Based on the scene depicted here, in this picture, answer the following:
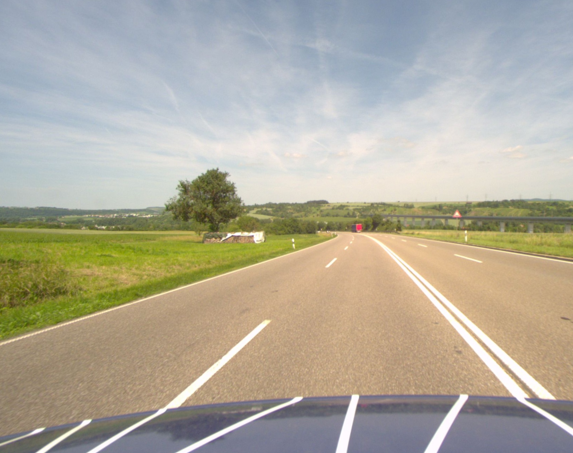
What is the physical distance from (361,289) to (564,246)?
13404 millimetres

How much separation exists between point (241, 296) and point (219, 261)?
10035 millimetres

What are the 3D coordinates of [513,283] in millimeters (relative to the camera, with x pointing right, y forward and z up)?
(6323, 7818, -1591)

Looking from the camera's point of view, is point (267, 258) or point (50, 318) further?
point (267, 258)

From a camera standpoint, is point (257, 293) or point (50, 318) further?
point (257, 293)

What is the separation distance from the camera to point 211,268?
15.9m

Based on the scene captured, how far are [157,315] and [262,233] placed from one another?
42182 millimetres

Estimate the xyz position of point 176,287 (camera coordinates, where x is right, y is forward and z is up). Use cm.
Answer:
(-322, 1084, -189)

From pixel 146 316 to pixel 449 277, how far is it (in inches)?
326

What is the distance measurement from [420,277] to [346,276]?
8.62ft

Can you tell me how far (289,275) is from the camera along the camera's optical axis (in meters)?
12.4

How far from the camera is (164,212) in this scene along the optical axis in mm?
53834

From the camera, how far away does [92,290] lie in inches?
426

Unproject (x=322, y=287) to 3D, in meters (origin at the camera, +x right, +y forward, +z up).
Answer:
(1.13, 9.47, -1.79)

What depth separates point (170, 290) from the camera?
415 inches

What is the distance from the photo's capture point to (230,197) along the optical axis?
174ft

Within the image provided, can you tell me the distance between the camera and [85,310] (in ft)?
27.0

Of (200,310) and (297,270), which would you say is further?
(297,270)

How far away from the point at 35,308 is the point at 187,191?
45.8 m

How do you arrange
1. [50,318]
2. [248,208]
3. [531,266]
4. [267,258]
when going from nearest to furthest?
[50,318]
[531,266]
[267,258]
[248,208]

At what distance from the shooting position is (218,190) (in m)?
51.4

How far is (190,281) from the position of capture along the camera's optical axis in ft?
39.8

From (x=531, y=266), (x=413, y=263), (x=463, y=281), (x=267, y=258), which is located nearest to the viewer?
(x=463, y=281)
